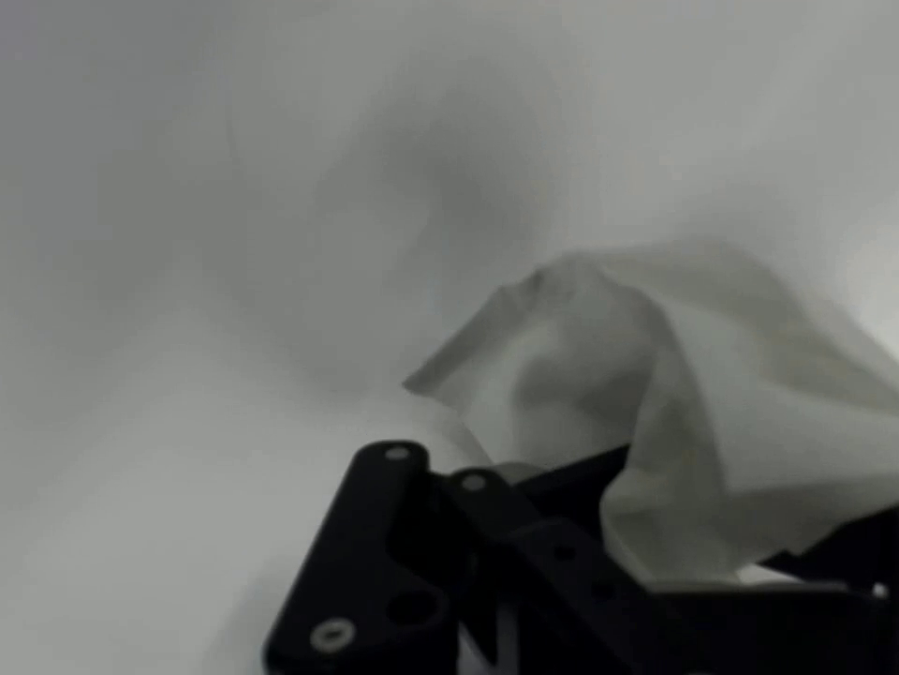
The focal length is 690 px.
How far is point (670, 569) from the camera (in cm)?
11.8
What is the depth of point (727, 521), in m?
0.119
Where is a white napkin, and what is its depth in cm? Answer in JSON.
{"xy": [655, 348], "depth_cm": 14.5}
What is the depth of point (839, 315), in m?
0.161
